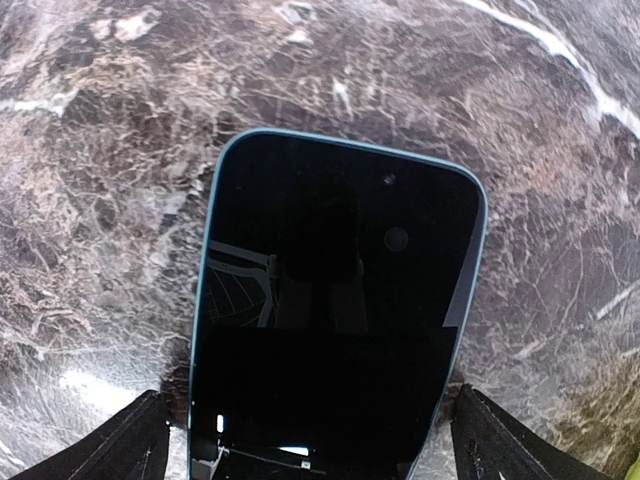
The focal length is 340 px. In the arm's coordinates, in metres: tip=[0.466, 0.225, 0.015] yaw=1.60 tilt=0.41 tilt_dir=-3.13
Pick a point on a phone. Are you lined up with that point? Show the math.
Phone: pixel (343, 247)
Where the gripper would land: (312, 413)
Offset right in the image ≈ 0.008 m
Offset up in the image ≈ 0.050 m
Image right, in the arm's axes = (cos(yaw), sin(yaw)) = (cos(1.60), sin(1.60)) = (-0.029, 1.000)
Image up, in the arm's axes = (-sin(yaw), cos(yaw)) = (-1.000, -0.029)
Move = offset right · image right + offset up · image up = 0.008 · (-0.029, 1.000) + 0.050 · (-1.000, -0.029) = (-0.050, 0.007) m
New position = tip + move = (0.466, 0.225) + (-0.050, 0.007) = (0.416, 0.232) m
Length of the move = √((-0.050)² + 0.007²) = 0.050 m
Lined up (within 0.02 m)? 0.050 ≥ 0.02, so no
